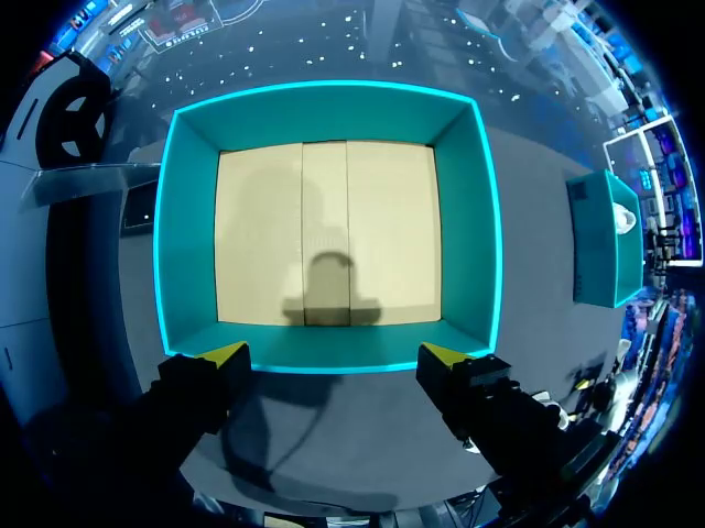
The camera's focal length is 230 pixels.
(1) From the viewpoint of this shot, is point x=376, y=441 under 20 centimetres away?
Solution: No
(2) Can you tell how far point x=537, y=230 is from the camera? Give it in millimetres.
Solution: 350 millimetres
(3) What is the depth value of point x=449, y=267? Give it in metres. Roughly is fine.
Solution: 0.32 metres
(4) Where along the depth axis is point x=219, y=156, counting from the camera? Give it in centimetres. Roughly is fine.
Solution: 32 centimetres
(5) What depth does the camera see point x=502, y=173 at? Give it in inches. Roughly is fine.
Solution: 14 inches
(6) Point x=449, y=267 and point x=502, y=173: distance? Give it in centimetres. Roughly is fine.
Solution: 23 centimetres
